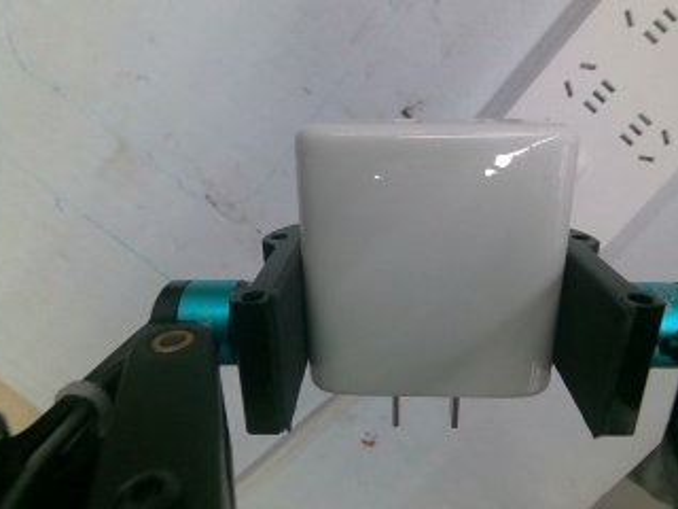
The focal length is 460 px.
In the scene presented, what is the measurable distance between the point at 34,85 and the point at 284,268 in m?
0.274

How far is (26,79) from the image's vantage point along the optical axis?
11.13 inches

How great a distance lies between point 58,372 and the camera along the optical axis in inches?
12.53

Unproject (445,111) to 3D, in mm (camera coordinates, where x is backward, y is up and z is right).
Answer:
(-254, 80, 61)

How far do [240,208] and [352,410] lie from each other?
145 mm

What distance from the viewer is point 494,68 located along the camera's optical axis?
246mm

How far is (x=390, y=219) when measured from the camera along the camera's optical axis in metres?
0.084

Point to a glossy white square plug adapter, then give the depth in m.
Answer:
(435, 259), 0.085 m

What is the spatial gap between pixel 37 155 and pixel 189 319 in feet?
0.865

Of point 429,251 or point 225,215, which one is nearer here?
point 429,251

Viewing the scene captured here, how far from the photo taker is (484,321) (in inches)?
3.43

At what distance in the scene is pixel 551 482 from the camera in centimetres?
28.8

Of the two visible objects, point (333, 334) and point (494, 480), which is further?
point (494, 480)

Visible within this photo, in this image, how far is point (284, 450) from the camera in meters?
0.307

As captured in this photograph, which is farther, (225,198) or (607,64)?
(225,198)

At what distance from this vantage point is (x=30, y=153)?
0.291 meters

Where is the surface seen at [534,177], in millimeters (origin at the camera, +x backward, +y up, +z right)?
(-79, 14, 35)

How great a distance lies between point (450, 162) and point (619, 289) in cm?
3.6
